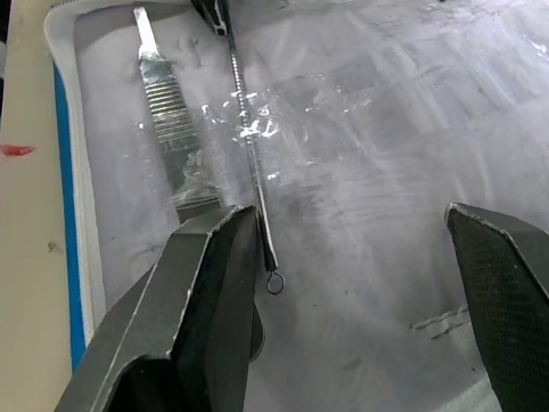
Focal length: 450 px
Input: Please compare the spot at [318, 2] and the spot at [457, 379] and say which is nearer to the camera.
Output: The spot at [457, 379]
Input: Looking at this photo, what's the depth of the spot at [183, 124]?
Output: Approximately 12.4 centimeters
Input: From where this photo was taken, how far away is the spot at [391, 225]?
Output: Approximately 10.5 centimeters
Input: Between the spot at [172, 153] and the spot at [406, 303], which is further from where the shot was taken?
Output: The spot at [172, 153]
Input: Depth estimate for the spot at [10, 173], please.
Output: Approximately 12.3 centimeters
Input: Straight-line distance, the spot at [457, 379] to the spot at [406, 303]?
Output: Approximately 1.8 centimeters
